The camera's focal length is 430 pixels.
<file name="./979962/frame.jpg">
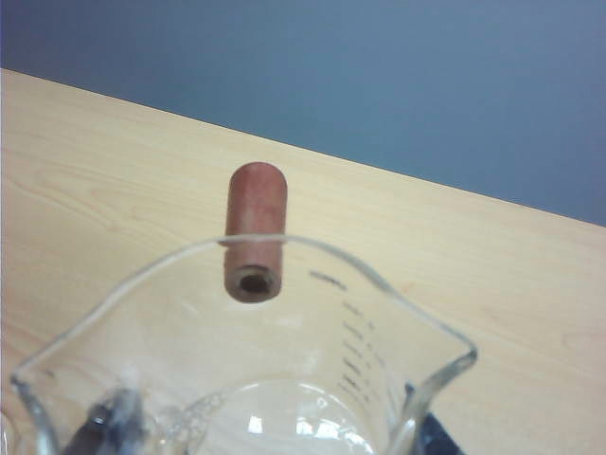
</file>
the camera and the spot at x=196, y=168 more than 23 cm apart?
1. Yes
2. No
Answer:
1
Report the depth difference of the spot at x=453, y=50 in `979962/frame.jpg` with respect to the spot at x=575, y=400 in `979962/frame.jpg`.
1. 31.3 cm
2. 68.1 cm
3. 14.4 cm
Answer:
3
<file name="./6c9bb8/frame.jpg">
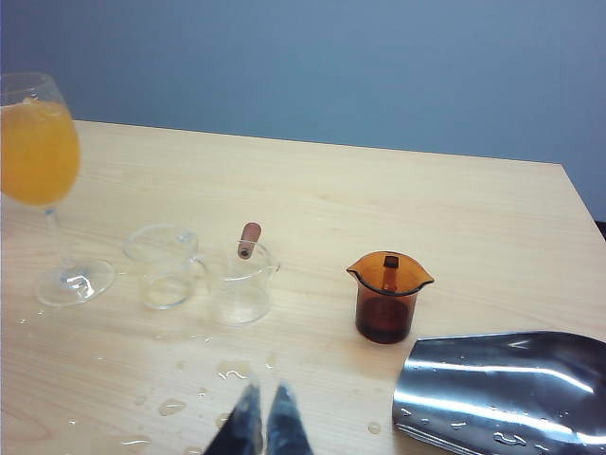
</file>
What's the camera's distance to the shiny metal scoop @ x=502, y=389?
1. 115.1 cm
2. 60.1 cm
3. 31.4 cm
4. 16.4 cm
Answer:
3
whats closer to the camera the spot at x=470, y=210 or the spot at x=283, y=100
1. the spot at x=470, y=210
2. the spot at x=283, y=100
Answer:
1
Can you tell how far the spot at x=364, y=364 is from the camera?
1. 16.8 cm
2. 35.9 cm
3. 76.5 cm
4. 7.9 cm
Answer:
2
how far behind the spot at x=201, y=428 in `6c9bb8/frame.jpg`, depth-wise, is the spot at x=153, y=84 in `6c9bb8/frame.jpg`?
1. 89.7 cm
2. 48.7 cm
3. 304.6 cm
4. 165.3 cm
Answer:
2
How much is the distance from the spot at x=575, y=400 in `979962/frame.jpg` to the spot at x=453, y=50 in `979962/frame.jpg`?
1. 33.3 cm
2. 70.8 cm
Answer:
1
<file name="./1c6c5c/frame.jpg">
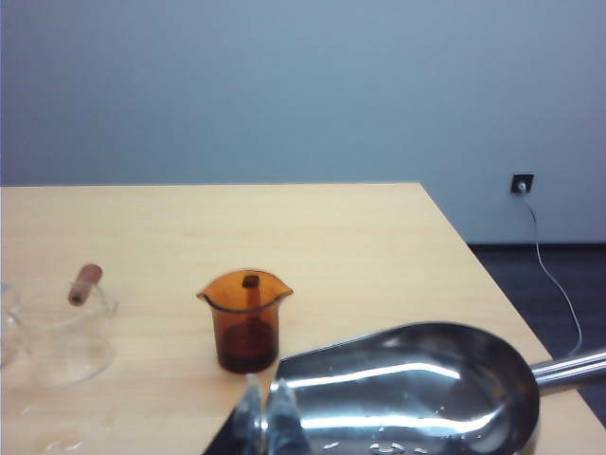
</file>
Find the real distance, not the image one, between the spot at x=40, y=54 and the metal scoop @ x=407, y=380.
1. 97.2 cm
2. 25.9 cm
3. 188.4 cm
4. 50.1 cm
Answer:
3
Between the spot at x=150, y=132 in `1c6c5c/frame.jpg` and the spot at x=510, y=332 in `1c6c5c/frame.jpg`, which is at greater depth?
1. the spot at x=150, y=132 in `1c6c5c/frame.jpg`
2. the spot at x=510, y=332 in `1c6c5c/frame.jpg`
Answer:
1
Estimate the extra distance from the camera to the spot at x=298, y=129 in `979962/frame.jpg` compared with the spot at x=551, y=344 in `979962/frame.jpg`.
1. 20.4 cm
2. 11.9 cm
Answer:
1
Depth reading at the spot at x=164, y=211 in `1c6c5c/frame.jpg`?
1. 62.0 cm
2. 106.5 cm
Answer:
1
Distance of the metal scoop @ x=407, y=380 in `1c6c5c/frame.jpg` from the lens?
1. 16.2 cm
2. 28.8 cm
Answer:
2
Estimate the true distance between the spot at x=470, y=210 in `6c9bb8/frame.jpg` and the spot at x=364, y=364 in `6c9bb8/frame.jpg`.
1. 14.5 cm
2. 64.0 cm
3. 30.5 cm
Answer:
3
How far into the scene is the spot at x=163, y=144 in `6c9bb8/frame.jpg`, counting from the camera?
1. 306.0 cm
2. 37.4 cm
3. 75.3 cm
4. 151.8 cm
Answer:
3
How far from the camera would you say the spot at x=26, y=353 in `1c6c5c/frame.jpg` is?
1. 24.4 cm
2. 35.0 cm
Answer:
2
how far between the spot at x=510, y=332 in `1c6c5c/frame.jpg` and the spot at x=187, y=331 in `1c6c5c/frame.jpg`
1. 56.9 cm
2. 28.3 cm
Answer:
2
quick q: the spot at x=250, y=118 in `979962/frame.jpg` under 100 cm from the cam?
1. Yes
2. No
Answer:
1
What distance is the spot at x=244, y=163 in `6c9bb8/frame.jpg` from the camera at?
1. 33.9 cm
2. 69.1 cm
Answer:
2
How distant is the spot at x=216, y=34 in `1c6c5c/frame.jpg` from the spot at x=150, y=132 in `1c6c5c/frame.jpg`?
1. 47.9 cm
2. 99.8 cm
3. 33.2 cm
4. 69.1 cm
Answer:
1
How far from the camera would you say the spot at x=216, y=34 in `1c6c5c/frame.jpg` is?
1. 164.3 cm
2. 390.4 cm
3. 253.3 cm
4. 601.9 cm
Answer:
1
